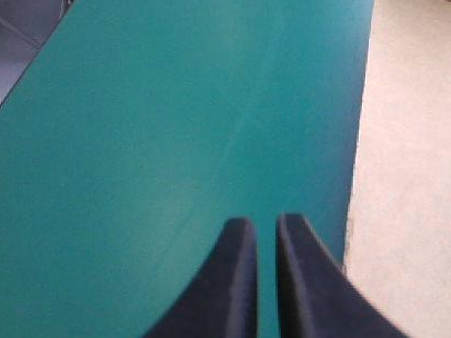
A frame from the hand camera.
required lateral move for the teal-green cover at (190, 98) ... Left
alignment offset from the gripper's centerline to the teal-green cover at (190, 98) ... 4.6 cm left and 5.1 cm down
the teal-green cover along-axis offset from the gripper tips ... 25.2 cm
